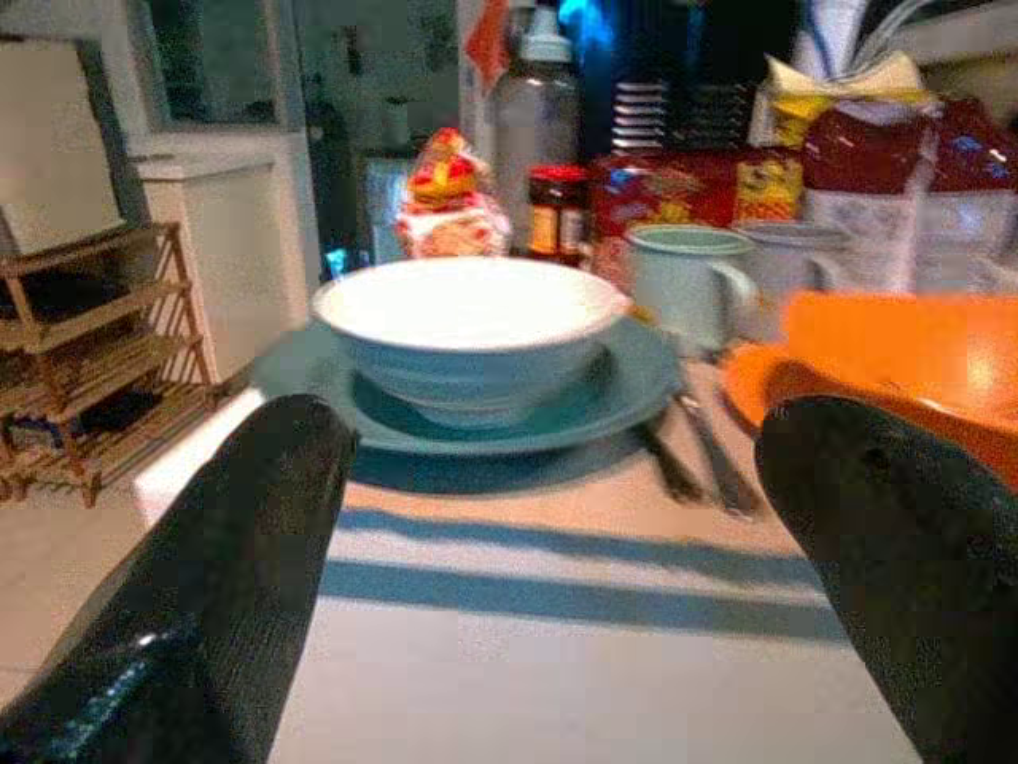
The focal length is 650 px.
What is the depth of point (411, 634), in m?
0.296
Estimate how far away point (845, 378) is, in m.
0.261
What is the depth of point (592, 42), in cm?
66.7
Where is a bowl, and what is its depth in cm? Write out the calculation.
Position in the image: (471, 370)
Opposite edges: (342, 343), (598, 343)
Apparent span = 598 - 342 = 256 px
Actual span: about 11.8 cm
Distance from the camera = focal length * actual span / apparent span = 650 * 11.8 / 256 = 30.0 cm
